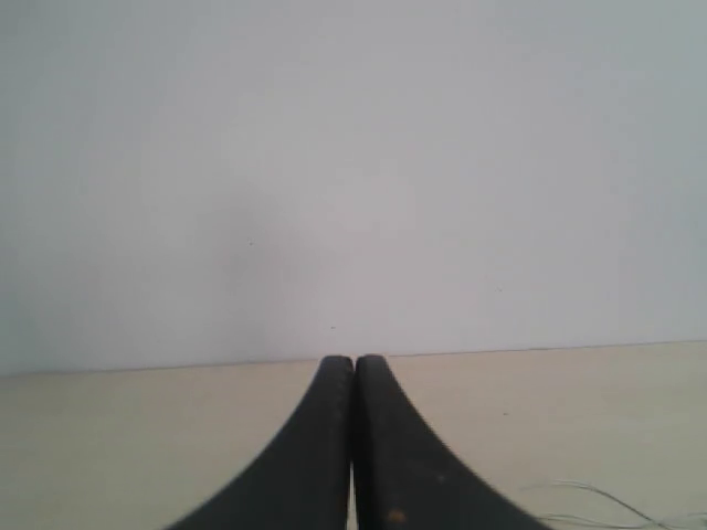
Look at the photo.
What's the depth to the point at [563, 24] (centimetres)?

The camera is 57.3 cm from the point at [563, 24].

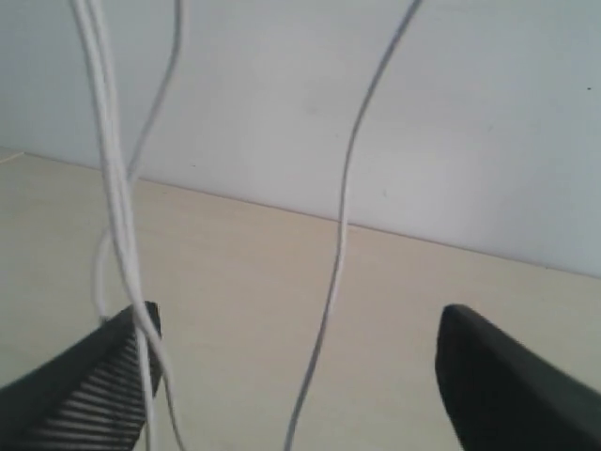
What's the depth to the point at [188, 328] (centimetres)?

The camera is 38.0 cm from the point at [188, 328].

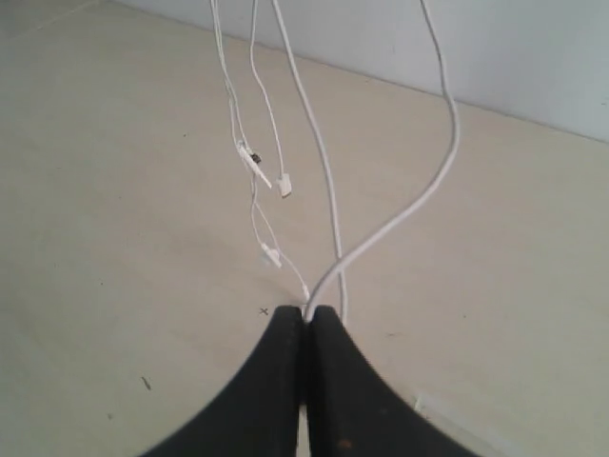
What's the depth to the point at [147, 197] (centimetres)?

The camera is 50.8 cm from the point at [147, 197].

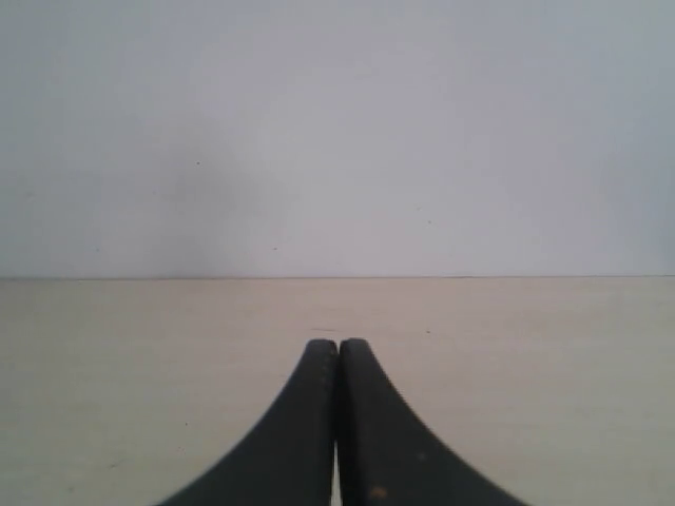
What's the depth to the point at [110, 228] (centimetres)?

The camera is 69.8 cm from the point at [110, 228].

